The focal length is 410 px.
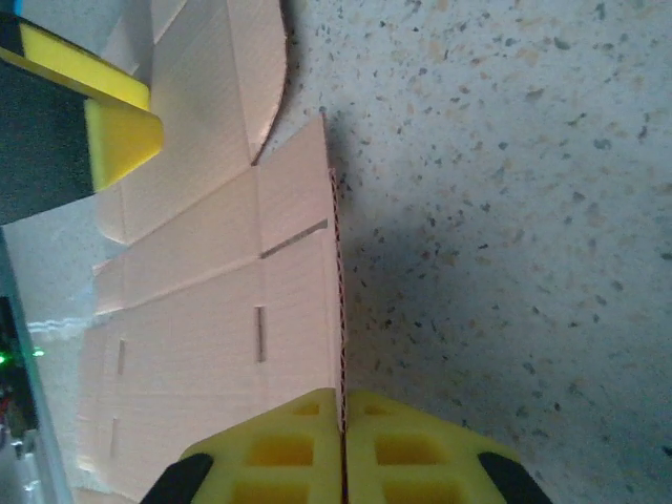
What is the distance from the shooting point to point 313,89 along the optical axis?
147 mm

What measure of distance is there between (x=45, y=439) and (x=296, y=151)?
44.3 cm

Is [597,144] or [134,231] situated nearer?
[597,144]

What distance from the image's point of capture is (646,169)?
0.084 metres

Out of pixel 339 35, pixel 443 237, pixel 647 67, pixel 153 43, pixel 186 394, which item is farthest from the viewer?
pixel 153 43

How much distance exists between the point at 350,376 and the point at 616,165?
96 millimetres

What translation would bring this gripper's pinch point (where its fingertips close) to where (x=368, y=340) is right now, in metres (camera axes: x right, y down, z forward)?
(0.008, -0.007, 0.040)

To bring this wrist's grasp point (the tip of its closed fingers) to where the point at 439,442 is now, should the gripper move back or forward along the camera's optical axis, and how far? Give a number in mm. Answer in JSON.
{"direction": "back", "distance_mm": 26}

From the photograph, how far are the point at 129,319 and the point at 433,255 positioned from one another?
0.204 metres

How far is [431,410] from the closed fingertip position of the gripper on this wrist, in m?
0.037

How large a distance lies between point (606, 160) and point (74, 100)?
0.162m

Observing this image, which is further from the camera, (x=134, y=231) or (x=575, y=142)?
(x=134, y=231)

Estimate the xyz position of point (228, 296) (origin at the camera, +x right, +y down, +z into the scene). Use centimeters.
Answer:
(-4.7, 1.7, 17.7)

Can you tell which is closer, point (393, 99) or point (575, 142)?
point (575, 142)

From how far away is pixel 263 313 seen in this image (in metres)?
0.160

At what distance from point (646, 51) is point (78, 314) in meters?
0.374

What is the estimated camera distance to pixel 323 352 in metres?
0.137

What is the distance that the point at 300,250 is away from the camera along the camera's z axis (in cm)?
14.6

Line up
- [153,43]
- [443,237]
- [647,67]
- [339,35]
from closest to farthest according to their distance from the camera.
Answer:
[647,67] → [443,237] → [339,35] → [153,43]

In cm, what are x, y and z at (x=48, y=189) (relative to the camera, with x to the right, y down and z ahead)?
(-10.8, -2.5, 15.2)

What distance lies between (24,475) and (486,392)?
0.585m

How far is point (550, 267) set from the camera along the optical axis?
0.096 metres

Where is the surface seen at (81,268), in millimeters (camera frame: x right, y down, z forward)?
(-201, 9, 319)

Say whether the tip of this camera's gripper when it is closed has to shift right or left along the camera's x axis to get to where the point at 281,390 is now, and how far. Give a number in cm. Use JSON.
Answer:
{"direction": "left", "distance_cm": 2.2}

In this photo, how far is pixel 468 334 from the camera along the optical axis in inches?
4.33

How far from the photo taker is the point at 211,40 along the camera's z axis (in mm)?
189

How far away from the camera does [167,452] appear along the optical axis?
0.198m
